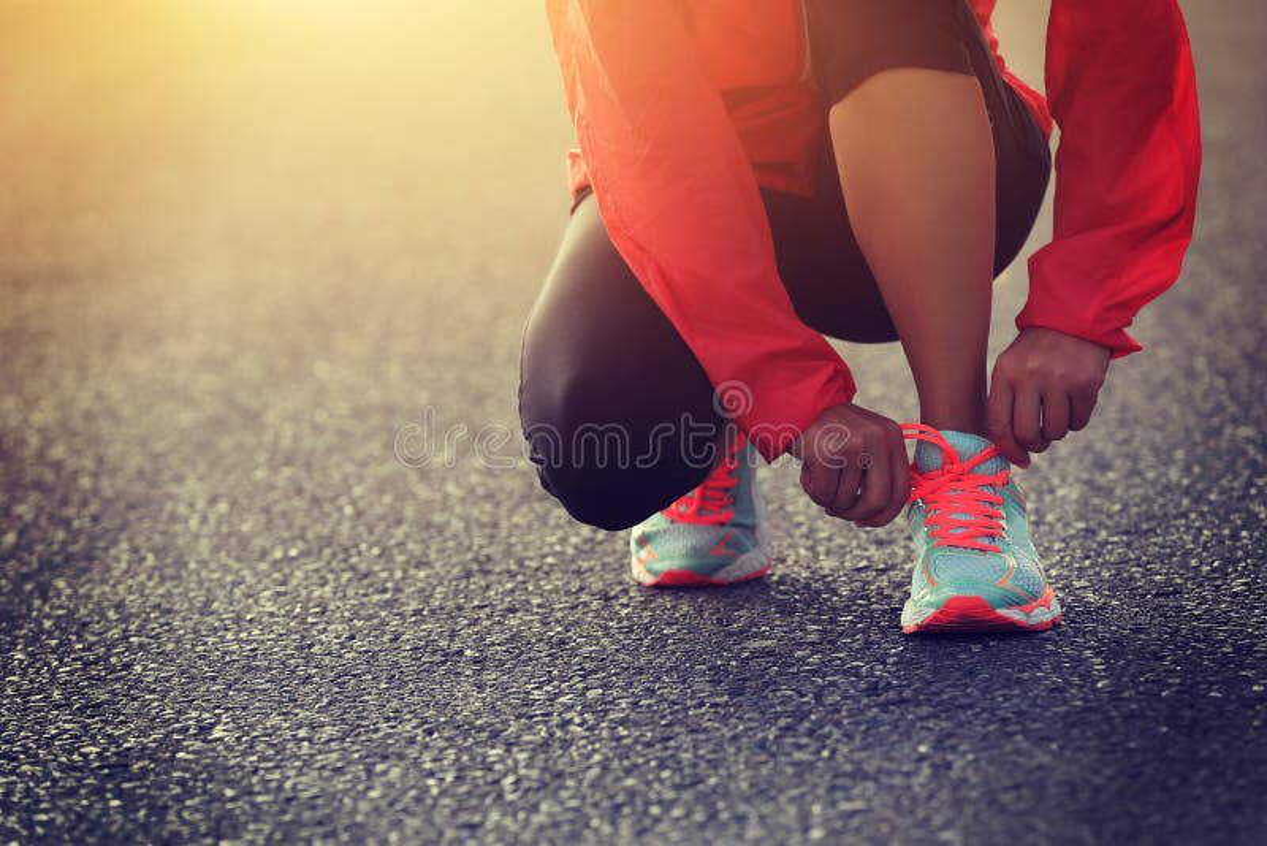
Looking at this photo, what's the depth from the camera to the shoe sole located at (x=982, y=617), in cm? 144.8 centimeters, roughly.
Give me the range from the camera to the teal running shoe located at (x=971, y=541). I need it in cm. Depth: 145.7 centimeters.
